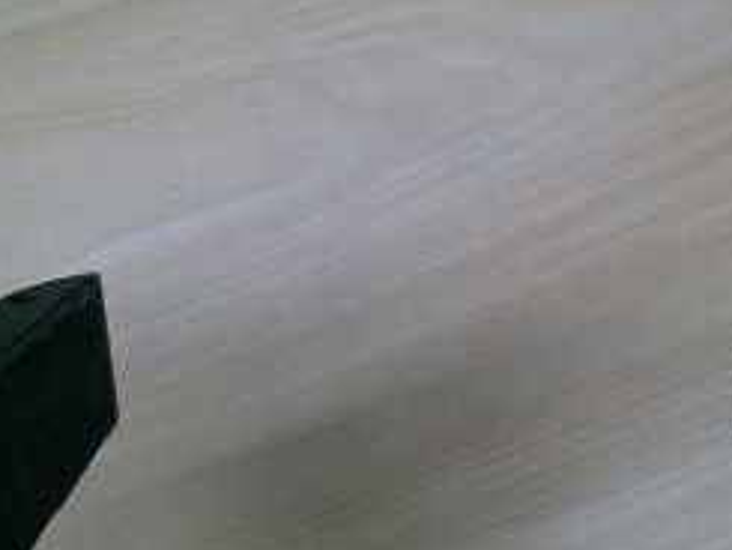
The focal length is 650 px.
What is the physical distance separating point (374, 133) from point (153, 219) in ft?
0.18

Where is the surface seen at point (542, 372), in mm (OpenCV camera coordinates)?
(39, 21, 140)

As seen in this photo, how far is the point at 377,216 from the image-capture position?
150 millimetres

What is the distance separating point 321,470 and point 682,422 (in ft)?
0.26

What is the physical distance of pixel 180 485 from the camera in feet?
0.45

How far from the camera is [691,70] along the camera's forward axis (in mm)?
158

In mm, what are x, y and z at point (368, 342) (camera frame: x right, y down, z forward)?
(1, 15, 143)

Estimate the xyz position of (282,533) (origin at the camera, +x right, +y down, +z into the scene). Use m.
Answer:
(-0.017, 0.054, 0.133)

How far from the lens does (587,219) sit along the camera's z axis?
0.15 meters

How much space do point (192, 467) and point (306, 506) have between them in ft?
0.08

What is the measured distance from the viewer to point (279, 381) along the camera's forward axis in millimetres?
141

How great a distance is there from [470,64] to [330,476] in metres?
0.10

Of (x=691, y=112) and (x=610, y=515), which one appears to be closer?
(x=610, y=515)

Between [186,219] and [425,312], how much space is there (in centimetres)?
5.9

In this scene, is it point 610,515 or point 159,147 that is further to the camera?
point 159,147

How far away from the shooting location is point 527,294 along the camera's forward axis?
0.14 meters

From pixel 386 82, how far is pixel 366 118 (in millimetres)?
11

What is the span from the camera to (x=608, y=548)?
131 millimetres

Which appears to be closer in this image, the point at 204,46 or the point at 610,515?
the point at 610,515

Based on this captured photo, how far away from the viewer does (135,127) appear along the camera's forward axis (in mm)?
157

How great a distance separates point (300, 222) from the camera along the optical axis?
0.15 metres
